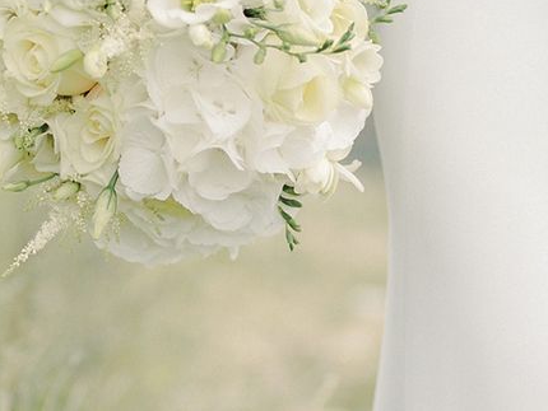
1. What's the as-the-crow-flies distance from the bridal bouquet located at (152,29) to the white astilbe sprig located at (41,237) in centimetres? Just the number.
13.3
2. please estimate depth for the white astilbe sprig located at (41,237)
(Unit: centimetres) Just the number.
116.8
